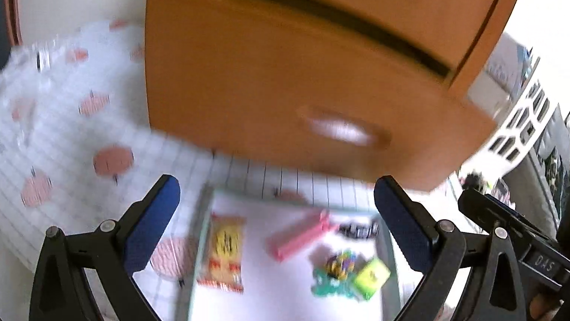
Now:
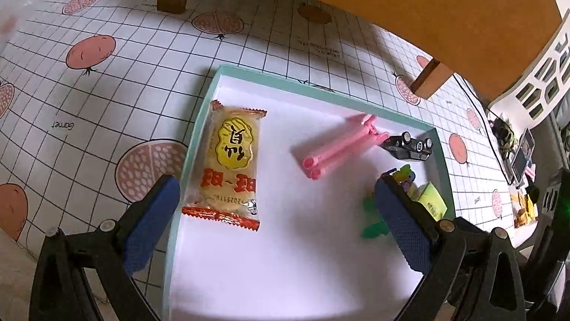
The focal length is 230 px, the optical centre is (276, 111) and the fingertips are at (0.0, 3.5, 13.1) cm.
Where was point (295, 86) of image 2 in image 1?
[267, 199]
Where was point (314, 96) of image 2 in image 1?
[281, 204]
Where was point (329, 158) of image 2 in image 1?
[292, 246]
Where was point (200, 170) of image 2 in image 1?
[206, 258]
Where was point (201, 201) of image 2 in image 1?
[208, 276]
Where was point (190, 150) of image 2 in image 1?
[200, 246]
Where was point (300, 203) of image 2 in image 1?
[272, 277]
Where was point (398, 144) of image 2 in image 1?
[346, 232]
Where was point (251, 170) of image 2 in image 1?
[238, 258]
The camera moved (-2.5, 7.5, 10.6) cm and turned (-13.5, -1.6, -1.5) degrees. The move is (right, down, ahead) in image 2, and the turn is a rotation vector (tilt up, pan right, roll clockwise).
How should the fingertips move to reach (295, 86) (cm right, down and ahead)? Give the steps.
Match in image 1: (267, 199)
Lens distortion: too large to triangulate
Depth by eye: about 23.5 cm
Right of the camera = (x - centre x) * depth / focal length = (295 - 276) * 23.5 / 230 = 1.9 cm
Down from the camera = (y - centre y) * depth / focal length = (86 - 111) * 23.5 / 230 = -2.6 cm
Offset = (right, down, depth) - fingertips = (1.9, -2.6, 23.5) - (0.0, 3.5, 13.1) = (1.9, -6.1, 10.4) cm
If I closed now, would that point be between the fingertips? no
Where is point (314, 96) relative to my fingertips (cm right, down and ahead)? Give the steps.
Match in image 1: (281, 204)
Lens distortion: too large to triangulate
Depth by eye: about 24.3 cm
Right of the camera = (x - centre x) * depth / focal length = (314 - 276) * 24.3 / 230 = 4.0 cm
Down from the camera = (y - centre y) * depth / focal length = (96 - 111) * 24.3 / 230 = -1.6 cm
Offset = (right, down, depth) - fingertips = (4.0, -1.6, 24.3) - (0.0, 3.5, 13.1) = (4.0, -5.1, 11.2) cm
If I closed now, would that point be between the fingertips? no
